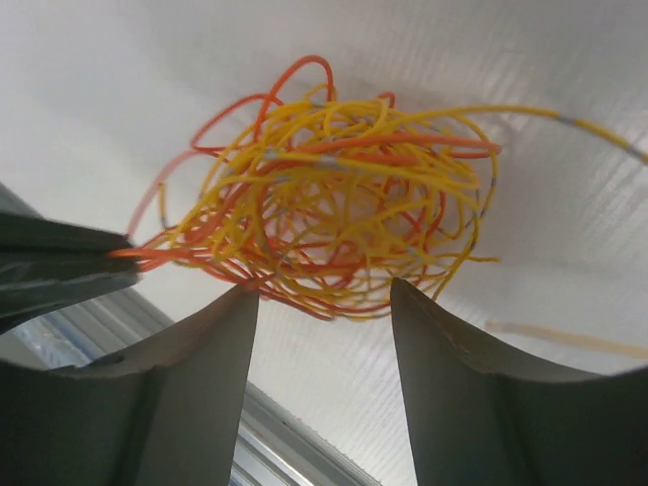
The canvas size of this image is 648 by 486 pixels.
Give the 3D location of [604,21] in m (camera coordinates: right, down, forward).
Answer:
(0.083, -0.065, 0.118)

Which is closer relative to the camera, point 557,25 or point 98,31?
point 557,25

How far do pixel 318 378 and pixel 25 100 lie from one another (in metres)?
0.259

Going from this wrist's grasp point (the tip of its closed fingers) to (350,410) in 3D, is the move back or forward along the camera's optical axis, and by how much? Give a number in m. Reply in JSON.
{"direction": "forward", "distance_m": 0.066}

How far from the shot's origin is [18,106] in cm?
26.3

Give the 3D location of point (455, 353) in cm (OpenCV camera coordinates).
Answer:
(2.6, 2.3, 8.0)

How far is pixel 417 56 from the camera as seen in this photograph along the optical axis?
144 millimetres

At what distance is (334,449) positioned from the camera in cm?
23.2

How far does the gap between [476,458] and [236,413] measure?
0.073 meters

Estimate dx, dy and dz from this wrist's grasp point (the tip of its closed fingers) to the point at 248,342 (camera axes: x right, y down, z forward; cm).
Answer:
(-2.6, 1.7, -1.6)

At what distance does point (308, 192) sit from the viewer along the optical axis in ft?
0.435

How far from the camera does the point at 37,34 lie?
0.758 feet

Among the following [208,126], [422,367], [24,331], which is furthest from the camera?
[24,331]

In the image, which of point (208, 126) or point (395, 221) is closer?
point (395, 221)

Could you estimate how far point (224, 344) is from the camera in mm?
103

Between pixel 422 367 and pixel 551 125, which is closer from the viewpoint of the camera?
pixel 422 367

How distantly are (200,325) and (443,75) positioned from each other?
0.118 meters

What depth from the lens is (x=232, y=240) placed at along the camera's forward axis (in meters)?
0.117

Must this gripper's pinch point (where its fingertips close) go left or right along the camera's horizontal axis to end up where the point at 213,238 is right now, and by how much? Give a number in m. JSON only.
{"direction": "left", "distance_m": 0.034}

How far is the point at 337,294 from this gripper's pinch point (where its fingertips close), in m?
0.008

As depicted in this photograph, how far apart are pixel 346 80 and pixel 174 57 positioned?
0.302 feet

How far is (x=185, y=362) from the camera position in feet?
0.249

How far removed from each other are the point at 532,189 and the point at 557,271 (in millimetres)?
33

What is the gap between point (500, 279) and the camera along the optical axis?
6.15 inches

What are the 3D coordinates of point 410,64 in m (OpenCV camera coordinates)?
(0.030, -0.065, 0.146)

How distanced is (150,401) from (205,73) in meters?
0.166

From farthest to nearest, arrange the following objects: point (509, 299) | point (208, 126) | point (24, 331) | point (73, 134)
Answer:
point (24, 331)
point (73, 134)
point (208, 126)
point (509, 299)
